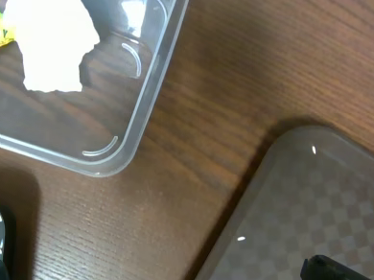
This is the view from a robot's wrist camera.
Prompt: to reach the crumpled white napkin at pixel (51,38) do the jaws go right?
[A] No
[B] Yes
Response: A

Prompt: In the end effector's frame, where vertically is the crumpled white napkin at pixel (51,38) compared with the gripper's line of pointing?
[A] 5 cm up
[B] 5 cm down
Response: A

